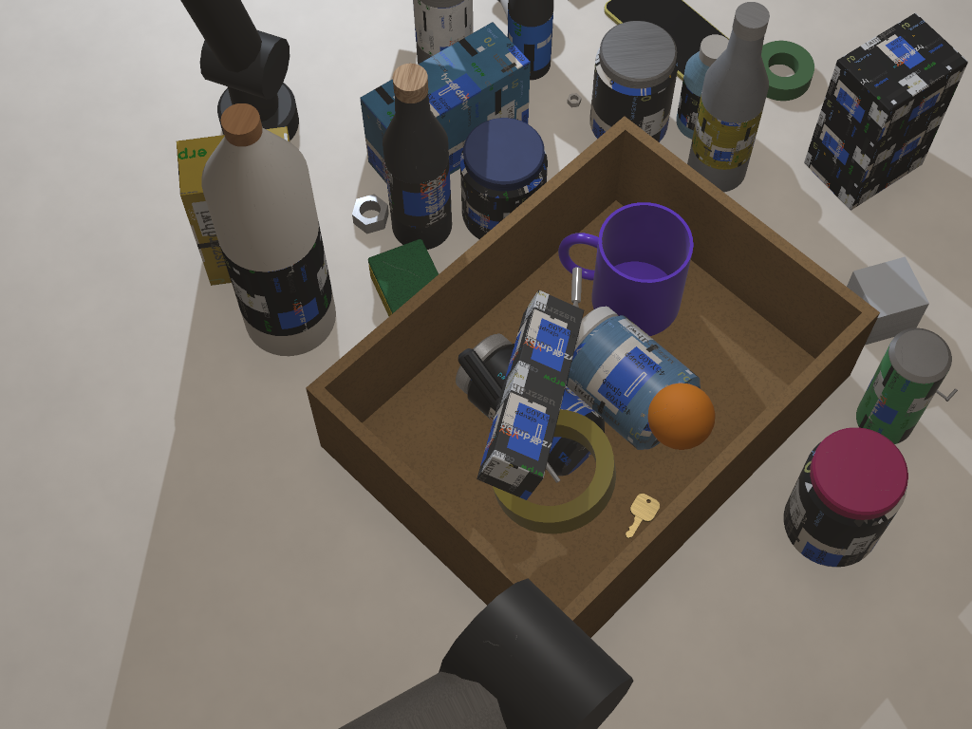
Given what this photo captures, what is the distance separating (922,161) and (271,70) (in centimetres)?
65.6

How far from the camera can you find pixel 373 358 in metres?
1.267

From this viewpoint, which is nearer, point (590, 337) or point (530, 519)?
point (530, 519)

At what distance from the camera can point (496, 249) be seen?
1.312 m

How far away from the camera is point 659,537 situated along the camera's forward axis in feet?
3.869

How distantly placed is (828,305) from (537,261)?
282 mm

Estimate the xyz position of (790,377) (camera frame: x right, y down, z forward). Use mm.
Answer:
(285, 12, 1364)

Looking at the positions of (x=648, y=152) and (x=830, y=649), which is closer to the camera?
(x=830, y=649)

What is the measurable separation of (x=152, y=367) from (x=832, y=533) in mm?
642

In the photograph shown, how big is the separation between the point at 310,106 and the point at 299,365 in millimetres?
304

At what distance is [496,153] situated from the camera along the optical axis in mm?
1354

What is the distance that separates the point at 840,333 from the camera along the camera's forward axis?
1310mm

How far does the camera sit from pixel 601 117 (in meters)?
1.452

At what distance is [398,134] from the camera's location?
129.2 centimetres

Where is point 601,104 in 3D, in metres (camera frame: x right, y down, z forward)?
(0.114, -0.257, 1.437)

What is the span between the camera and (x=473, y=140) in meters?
1.360

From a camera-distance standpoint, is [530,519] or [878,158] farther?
[878,158]

